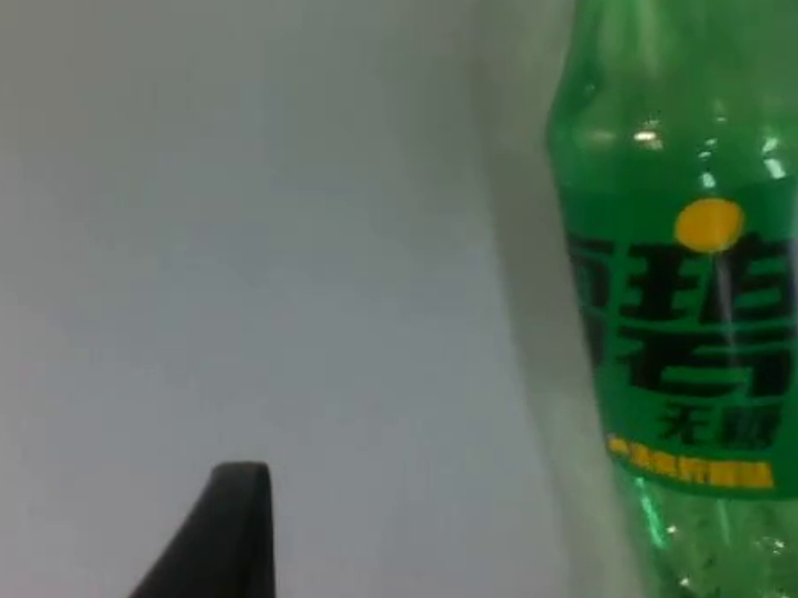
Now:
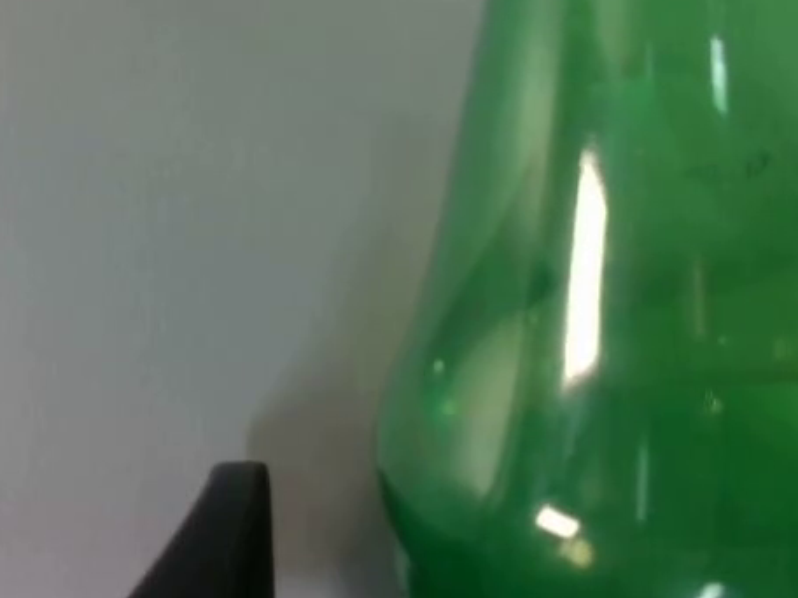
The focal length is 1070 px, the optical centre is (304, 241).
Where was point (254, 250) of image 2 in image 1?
[456, 73]
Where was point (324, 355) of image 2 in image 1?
[491, 127]
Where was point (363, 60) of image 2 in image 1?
out of view
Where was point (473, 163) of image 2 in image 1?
[560, 21]
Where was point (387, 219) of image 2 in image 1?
[520, 52]
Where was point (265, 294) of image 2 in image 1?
[461, 96]
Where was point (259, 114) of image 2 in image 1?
[457, 2]
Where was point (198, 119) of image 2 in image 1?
[427, 7]
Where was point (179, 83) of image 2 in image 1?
out of view
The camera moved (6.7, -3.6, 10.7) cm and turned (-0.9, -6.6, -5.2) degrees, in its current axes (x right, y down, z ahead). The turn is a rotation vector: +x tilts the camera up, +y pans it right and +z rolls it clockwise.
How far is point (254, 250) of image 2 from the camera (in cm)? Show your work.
Same point in image 1: (456, 73)
Lens distortion: small
With the camera's turn undone = (456, 73) rotated by (0.9, 6.6, 5.2) degrees = (601, 72)
Shift in x = 601 − 254 = 347 px
Pixels from centre = 601 − 304 = 297 px
Depth = (focal length × move right − pixels from centre × move ahead) ÷ shift = (1070 × 6.7 − 297 × 10.7) ÷ 347 = (7169 − 3177.9) ÷ 347 = 3991.1 ÷ 347 = 11.5 cm
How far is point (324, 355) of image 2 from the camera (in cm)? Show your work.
Same point in image 1: (491, 127)
Lens distortion: small
With the camera's turn undone = (491, 127) rotated by (0.9, 6.6, 5.2) degrees = (632, 130)
Shift in x = 632 − 324 = 308 px
Pixels from centre = 632 − 304 = 328 px
Depth = (focal length × move right − pixels from centre × move ahead) ÷ shift = (1070 × 6.7 − 328 × 10.7) ÷ 308 = (7169 − 3509.6) ÷ 308 = 3659.4 ÷ 308 = 11.9 cm
